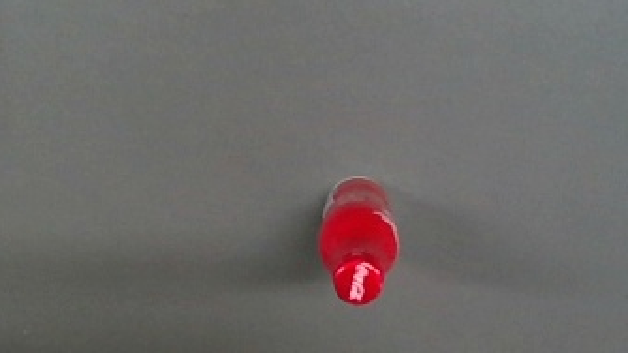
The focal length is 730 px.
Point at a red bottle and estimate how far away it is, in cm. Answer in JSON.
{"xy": [358, 241], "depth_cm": 43.2}
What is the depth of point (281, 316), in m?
0.611
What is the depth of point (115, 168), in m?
0.582
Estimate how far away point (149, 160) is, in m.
0.579
